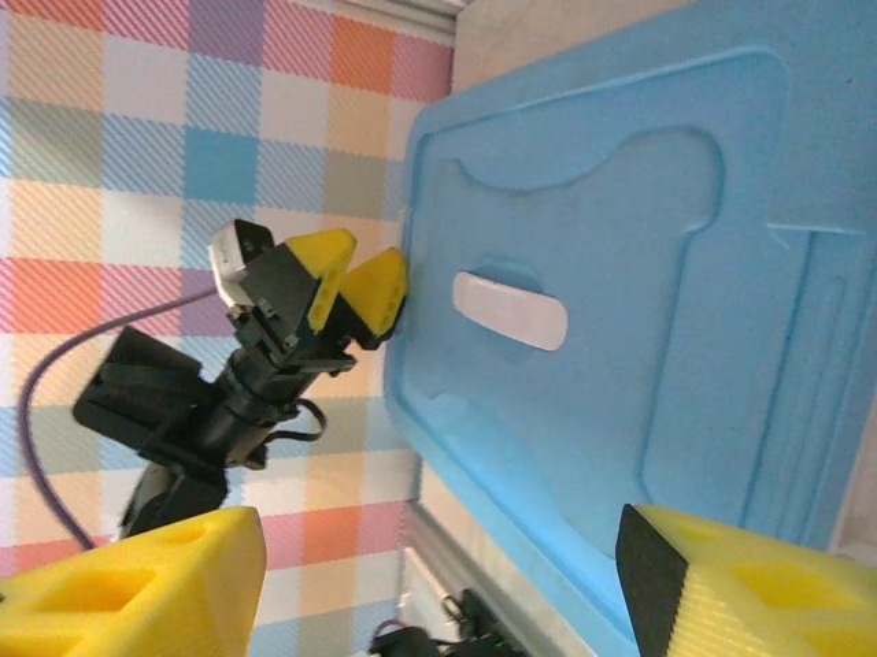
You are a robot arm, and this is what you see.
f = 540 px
Determine the axial distance between the fingertips and the blue lid. 0.125 m.
In image terms, is the blue lid left of the end effector? No.
To center the gripper's aim on the blue lid, which vertical direction in the camera picture? Up.
